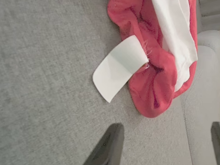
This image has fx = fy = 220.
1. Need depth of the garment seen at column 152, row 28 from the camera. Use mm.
209 millimeters
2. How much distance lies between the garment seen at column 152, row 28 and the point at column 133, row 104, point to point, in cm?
7.3 centimeters
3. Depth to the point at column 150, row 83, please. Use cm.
20.7 centimeters
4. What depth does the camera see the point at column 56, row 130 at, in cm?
14.2 centimeters
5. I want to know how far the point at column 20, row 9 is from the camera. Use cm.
13.6 centimeters
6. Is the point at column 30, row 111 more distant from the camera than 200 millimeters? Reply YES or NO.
NO
